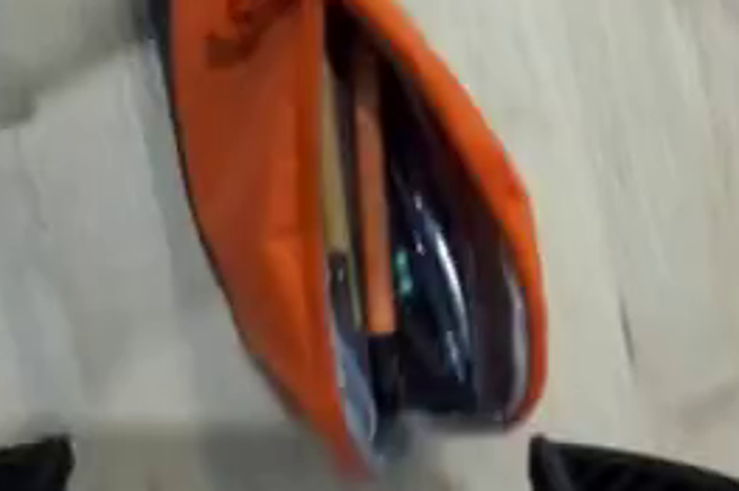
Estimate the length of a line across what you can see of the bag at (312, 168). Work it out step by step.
Real span: about 10.8 cm
Opposite edges: (194, 215), (473, 105)
Span in the image = sqrt((473 - 194)^2 + (215 - 105)^2) = 300 px
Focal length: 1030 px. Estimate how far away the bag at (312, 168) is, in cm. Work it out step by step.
Distance = focal length * real span / span in the image = 1030 * 10.8 / 300 = 37.1 cm
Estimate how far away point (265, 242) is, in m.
0.340
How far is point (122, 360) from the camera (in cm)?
40.9
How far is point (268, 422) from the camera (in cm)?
41.7
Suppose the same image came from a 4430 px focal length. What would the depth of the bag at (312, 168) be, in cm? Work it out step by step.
Distance = focal length * real span / span in the image = 4430 * 10.8 / 300 = 159.5 cm
